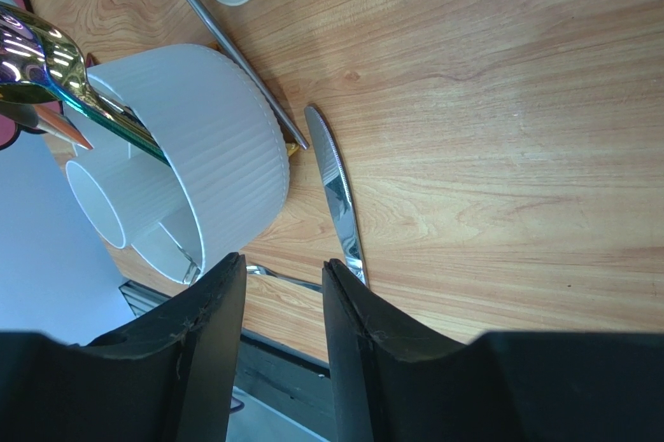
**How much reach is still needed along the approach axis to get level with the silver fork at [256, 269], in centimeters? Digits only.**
13.3

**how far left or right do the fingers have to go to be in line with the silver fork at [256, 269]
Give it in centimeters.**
2.7 to the left

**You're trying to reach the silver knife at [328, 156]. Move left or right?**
right

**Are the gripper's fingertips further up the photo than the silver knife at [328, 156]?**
no

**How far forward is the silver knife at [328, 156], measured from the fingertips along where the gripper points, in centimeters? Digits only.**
11.1

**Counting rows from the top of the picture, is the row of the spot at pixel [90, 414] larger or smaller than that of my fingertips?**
larger

